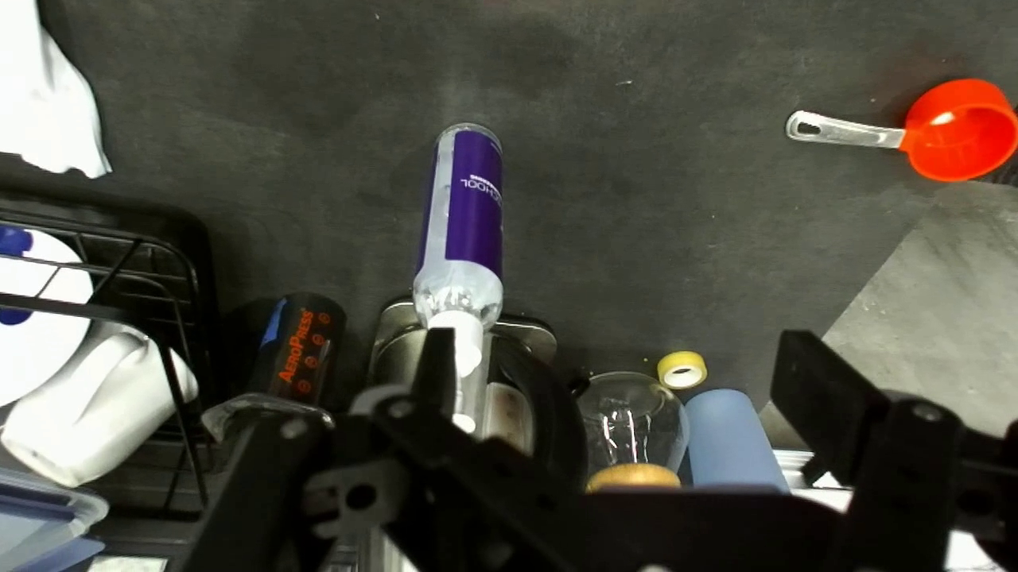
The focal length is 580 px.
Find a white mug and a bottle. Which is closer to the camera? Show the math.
White mug: pixel (93, 411), depth: about 39.7 cm
Bottle: pixel (457, 283), depth: about 28.6 cm
Comparison: 28.6 < 39.7
Answer: bottle
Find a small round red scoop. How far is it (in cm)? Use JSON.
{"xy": [956, 137], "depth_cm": 35.6}
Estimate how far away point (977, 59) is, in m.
0.351
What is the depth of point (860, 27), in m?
0.338
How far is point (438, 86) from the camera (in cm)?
36.8
